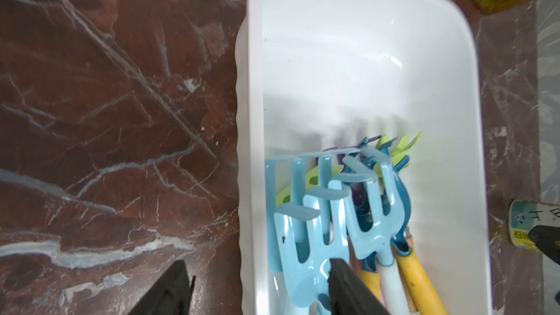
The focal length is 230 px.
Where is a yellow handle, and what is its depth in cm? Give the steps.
Location: (426, 299)
Opposite edges: (414, 302), (436, 291)
Apparent size = √((436 - 414)² + (302 - 291)²) = 25 px
True size ≈ 2.4 cm
Distance = focal length · true size / apparent size = 230 · 2.4 / 25 = 22.1 cm
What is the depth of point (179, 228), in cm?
16.8
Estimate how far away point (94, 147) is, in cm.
14.7
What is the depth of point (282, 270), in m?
0.157
